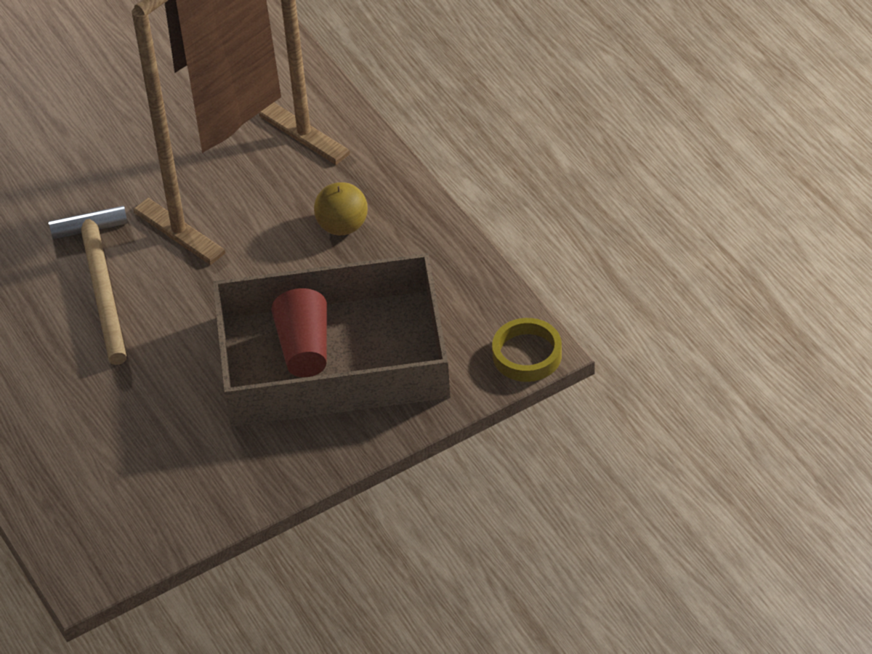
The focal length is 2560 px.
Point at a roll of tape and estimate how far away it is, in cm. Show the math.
Location: (529, 370)
Endpoints: (493, 349), (561, 349)
Apparent size = 561 - 493 = 68 px
Actual size ≈ 9.3 cm
Depth = focal length * actual size / apparent size = 2560 * 9.3 / 68 = 350.1 cm
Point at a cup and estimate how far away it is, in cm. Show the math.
Location: (302, 330)
Endpoints: (299, 288), (299, 376)
Apparent size = 376 - 288 = 88 px
Actual size ≈ 12.3 cm
Depth = focal length * actual size / apparent size = 2560 * 12.3 / 88 = 357.8 cm
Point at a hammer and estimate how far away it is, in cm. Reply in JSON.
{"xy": [98, 269], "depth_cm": 362.2}
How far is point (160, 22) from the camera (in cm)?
399.3
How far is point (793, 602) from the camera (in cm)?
401.6
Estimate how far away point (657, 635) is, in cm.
398.7
